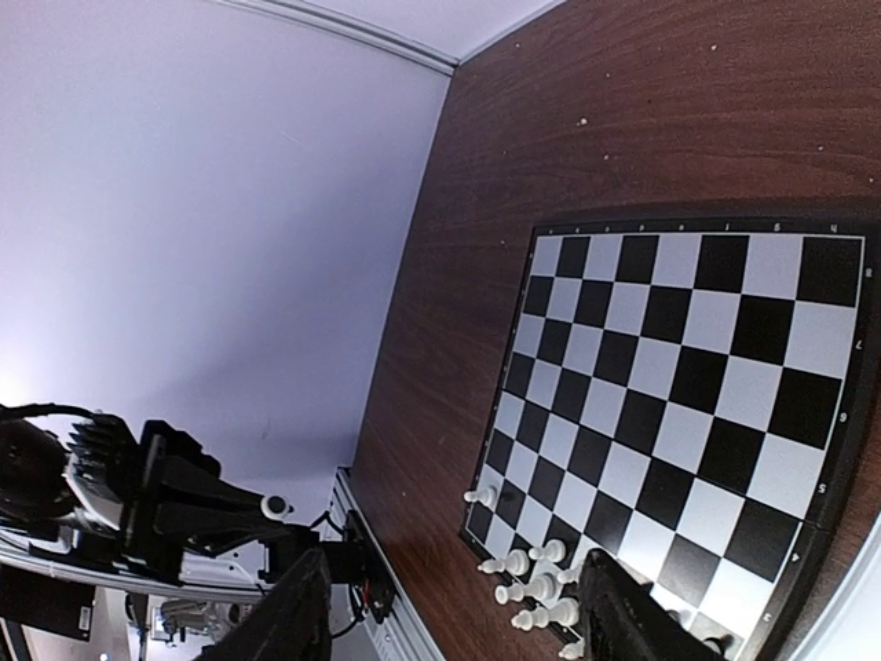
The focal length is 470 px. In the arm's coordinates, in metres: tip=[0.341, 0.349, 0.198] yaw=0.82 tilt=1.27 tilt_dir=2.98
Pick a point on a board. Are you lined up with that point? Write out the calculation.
Board: pixel (680, 416)
Where the gripper would land, going straight down: (776, 527)
Offset right in the picture ≈ -0.042 m
Offset up in the picture ≈ 0.069 m
Picture right, in the arm's axes = (cos(yaw), sin(yaw)) = (cos(0.82), sin(0.82)) = (0.682, 0.731)
Picture up, in the arm's axes = (-sin(yaw), cos(yaw)) = (-0.731, 0.682)
Move = offset right · picture right + offset up · picture up = -0.042 · (0.682, 0.731) + 0.069 · (-0.731, 0.682) = (-0.079, 0.016) m
Target = tip + move = (0.341, 0.349) + (-0.079, 0.016) = (0.262, 0.365) m
Length of the move = √((-0.079)² + 0.016²) = 0.081 m
Lined up (within 0.02 m)? 0.081 ≥ 0.02, so no
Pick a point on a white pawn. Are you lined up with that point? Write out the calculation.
White pawn: pixel (515, 563)
Where the gripper would land, going straight down: (776, 527)
Offset right in the picture ≈ -0.187 m
Offset up in the picture ≈ 0.000 m
Picture right, in the arm's axes = (cos(yaw), sin(yaw)) = (cos(0.82), sin(0.82)) = (0.682, 0.731)
Picture up, in the arm's axes = (-sin(yaw), cos(yaw)) = (-0.731, 0.682)
Move = offset right · picture right + offset up · picture up = -0.187 · (0.682, 0.731) + 0.000 · (-0.731, 0.682) = (-0.128, -0.137) m
Target = tip + move = (0.341, 0.349) + (-0.128, -0.137) = (0.213, 0.212) m
Length of the move = √((-0.128)² + (-0.137)²) = 0.187 m
Lined up (within 0.02 m)? 0.187 ≥ 0.02, so no
